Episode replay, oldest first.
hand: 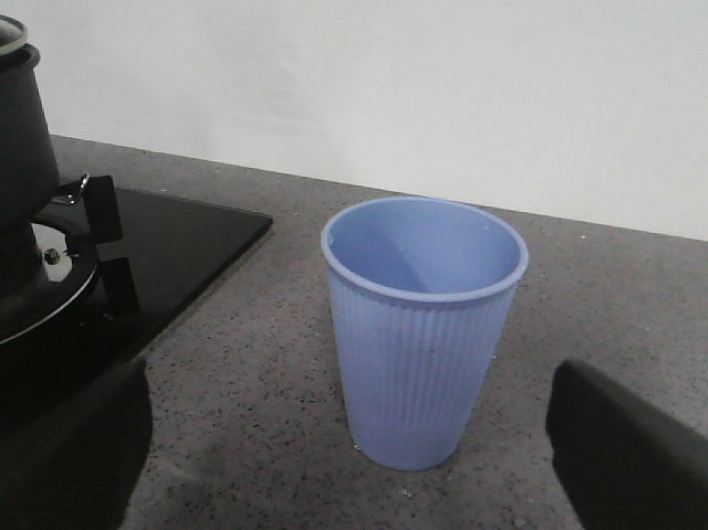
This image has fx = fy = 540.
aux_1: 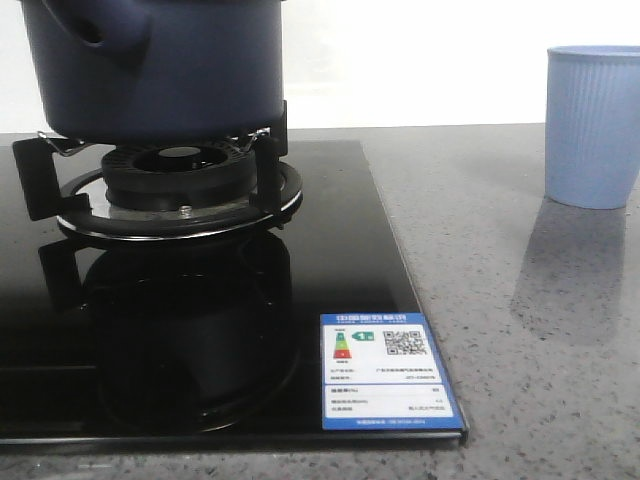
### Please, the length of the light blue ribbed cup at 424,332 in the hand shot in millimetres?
117

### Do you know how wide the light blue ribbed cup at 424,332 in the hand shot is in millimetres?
69

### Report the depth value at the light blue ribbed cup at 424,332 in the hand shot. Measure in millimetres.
192

